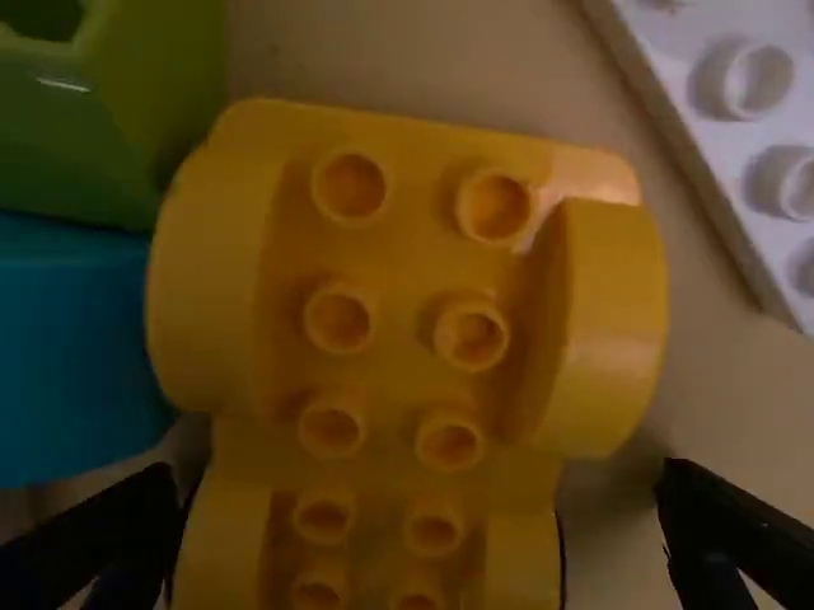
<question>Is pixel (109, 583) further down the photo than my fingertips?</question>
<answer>yes</answer>
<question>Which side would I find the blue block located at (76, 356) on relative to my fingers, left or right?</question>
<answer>left</answer>
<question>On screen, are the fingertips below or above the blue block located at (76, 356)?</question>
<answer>below</answer>
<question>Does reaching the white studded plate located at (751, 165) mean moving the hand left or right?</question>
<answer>right</answer>
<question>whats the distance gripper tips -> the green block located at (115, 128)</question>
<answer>approx. 7.6 centimeters</answer>
